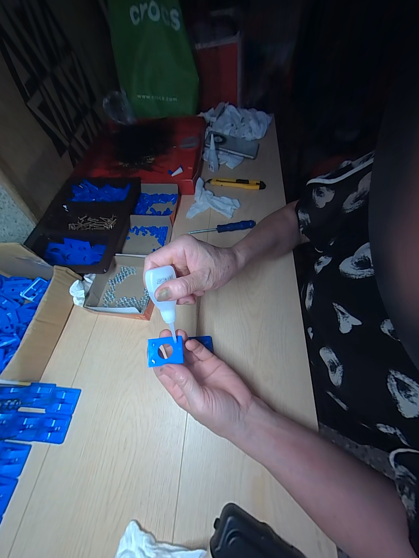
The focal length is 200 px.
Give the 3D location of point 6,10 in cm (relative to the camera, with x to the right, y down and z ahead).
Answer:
(-38.2, -50.6, 37.2)

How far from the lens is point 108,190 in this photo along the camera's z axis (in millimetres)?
524

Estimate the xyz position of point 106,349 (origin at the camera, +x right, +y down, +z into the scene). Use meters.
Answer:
(-0.186, 0.128, 0.357)

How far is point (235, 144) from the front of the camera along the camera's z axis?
656 millimetres

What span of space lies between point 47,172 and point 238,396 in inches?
25.09

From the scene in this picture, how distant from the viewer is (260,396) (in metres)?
0.312

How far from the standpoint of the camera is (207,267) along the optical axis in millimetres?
238

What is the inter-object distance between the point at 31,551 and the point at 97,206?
0.575 meters

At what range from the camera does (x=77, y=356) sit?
35.1 cm

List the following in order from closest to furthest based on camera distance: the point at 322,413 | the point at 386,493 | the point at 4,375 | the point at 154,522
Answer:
the point at 386,493
the point at 154,522
the point at 4,375
the point at 322,413

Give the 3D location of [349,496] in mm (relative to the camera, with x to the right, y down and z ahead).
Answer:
(150, 232, 211)

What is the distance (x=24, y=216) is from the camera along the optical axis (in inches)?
17.15

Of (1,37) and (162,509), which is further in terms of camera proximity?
(1,37)

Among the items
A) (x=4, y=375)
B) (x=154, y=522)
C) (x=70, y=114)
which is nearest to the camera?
(x=154, y=522)

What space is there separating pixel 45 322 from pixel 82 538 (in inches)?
11.37

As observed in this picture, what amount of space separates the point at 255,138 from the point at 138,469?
2.877ft

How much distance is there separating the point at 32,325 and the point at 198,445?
0.312 m

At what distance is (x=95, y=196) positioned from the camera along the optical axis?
522 millimetres

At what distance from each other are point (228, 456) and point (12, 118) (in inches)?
27.91

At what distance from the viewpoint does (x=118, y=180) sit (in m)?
0.524

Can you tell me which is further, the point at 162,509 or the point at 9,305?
the point at 9,305

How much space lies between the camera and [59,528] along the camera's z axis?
0.251 meters
